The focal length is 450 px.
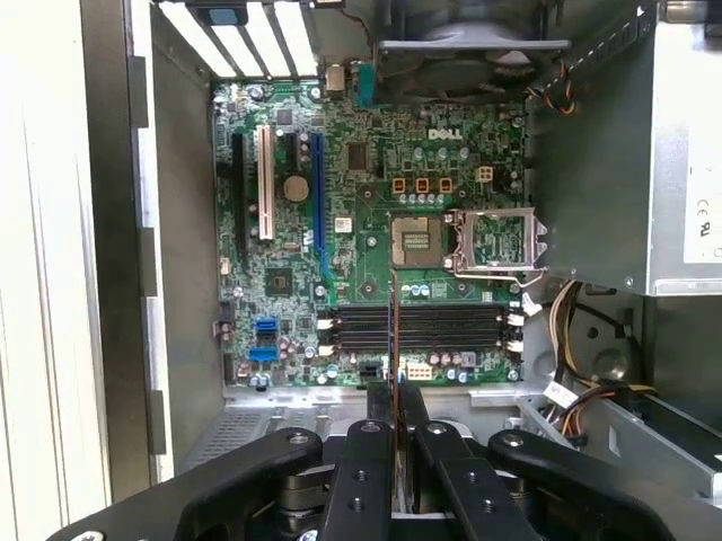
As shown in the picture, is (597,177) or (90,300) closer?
(597,177)

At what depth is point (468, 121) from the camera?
34.8 centimetres

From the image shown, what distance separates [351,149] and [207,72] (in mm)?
120

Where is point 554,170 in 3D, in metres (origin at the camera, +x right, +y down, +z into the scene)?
(0.138, -0.076, 0.319)

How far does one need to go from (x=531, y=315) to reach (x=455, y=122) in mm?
166

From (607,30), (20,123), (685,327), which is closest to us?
(607,30)

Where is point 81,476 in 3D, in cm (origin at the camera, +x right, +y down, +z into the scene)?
(-24.6, 17.6, 38.6)

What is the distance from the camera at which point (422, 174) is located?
13.80 inches

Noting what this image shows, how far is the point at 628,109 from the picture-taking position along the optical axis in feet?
0.749

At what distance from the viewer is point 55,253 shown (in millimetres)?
369

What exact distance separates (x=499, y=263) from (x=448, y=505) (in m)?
0.283

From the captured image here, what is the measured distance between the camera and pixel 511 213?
1.105 feet

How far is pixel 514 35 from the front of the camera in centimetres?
20.9

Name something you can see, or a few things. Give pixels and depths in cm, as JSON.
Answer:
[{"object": "motherboard", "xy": [372, 182], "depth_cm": 35.1}]

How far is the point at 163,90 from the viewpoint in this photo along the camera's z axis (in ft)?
0.878

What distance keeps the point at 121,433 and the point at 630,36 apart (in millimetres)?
316

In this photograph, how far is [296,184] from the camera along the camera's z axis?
13.54 inches
